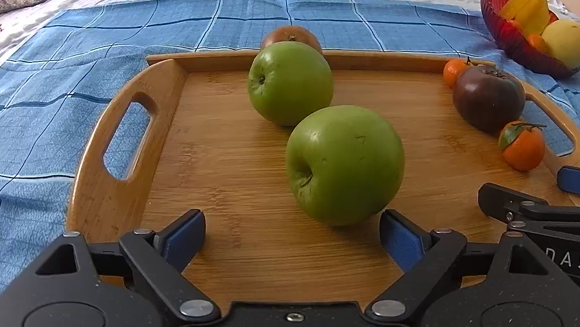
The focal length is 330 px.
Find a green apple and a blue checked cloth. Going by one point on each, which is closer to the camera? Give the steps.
Green apple: at (345, 159), depth ≈ 13.6 cm
Blue checked cloth: at (15, 145), depth ≈ 21.3 cm
Compare the depths: 13.6 < 21.3
Answer: green apple
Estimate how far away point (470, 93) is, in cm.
23.4
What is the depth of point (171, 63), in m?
0.284
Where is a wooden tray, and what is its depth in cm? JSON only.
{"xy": [207, 153], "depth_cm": 21.2}
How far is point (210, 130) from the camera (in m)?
0.231
